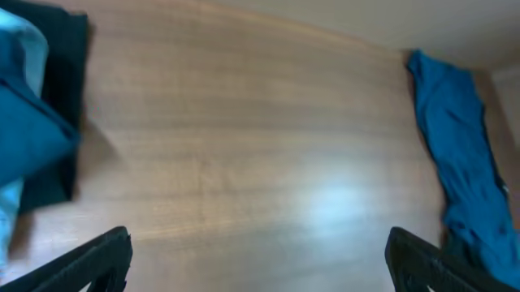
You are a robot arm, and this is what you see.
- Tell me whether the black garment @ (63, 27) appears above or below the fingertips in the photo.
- above
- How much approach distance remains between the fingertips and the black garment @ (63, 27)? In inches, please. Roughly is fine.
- ~11 inches
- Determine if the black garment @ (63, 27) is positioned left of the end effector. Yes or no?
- yes
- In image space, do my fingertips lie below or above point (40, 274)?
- above
